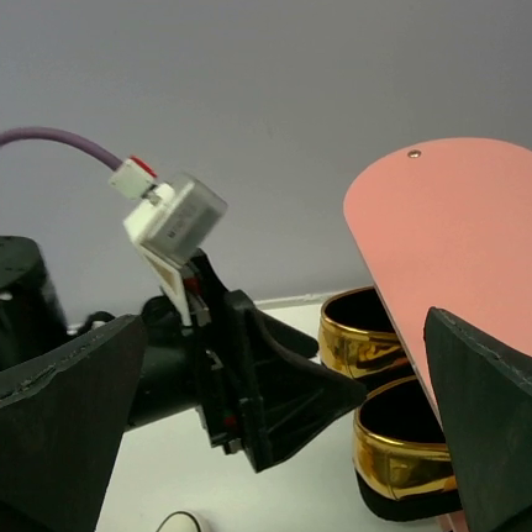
[request] Where would the gold loafer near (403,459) land, bottom or top, once the image is given a quarter-turn counterclockwise?
[reply] top
[request] From the camera's view, is it false that the gold loafer is to the left of the gripper?
[reply] yes
